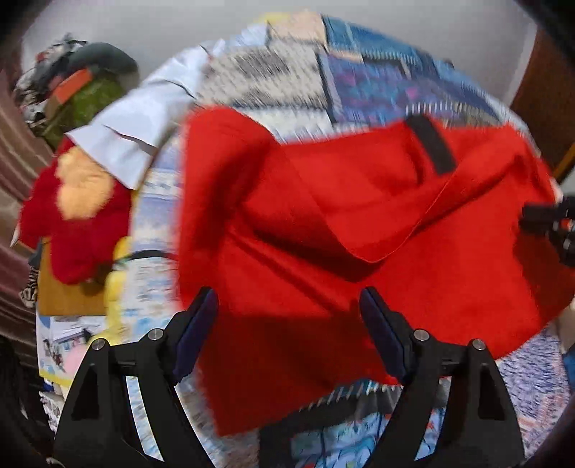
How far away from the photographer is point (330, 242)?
0.13 meters

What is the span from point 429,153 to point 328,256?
0.14 metres

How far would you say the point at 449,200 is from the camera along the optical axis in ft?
0.47

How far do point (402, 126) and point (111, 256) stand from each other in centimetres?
39.4

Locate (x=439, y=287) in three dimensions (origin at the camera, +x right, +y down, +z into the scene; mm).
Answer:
(109, 39, 127)

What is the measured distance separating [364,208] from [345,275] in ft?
0.17

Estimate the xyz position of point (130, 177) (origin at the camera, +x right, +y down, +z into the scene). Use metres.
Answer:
(-0.230, -0.081, 0.259)

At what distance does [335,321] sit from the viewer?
0.13 meters

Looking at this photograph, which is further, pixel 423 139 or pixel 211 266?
pixel 423 139

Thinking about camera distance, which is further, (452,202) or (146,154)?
(146,154)

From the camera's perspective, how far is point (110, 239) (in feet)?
0.75

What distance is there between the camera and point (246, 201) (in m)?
0.14

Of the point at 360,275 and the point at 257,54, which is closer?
the point at 360,275

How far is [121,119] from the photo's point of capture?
0.884 ft

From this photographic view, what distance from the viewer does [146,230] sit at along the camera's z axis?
176 millimetres

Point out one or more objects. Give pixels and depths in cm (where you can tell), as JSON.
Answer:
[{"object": "white cloth", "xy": [143, 119], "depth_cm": 28.3}, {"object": "black strip", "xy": [431, 143], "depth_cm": 17.2}, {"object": "patterned patchwork quilt", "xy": [377, 79], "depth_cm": 34.6}, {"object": "large red garment", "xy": [323, 215]}]

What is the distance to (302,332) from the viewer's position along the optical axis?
4.90 inches

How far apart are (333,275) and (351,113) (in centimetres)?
23.1
